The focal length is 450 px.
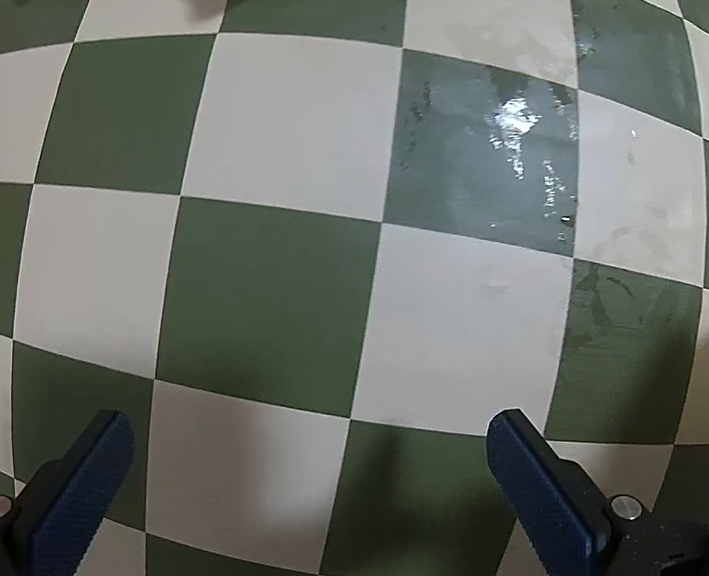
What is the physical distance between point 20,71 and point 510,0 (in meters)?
0.252

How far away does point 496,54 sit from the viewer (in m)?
0.169

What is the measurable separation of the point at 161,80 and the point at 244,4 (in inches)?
2.05

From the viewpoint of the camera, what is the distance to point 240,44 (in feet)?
0.552

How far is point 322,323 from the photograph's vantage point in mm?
168

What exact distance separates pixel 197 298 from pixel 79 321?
0.189ft

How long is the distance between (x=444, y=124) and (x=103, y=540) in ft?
0.803

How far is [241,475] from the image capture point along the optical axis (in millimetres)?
167

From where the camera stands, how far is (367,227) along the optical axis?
169mm

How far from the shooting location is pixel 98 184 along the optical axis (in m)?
0.167

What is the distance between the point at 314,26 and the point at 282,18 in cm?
1.5

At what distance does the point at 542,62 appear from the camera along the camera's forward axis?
16.9 cm

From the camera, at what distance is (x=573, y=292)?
16.9 centimetres

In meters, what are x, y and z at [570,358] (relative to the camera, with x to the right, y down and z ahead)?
(0.090, 0.029, 0.169)

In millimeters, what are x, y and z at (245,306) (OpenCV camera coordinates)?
(-42, 7, 168)

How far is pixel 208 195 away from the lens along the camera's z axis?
168 millimetres

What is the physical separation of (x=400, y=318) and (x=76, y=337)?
138mm

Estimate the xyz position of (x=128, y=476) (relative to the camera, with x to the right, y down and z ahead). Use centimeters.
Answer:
(-9.8, 8.5, 16.7)
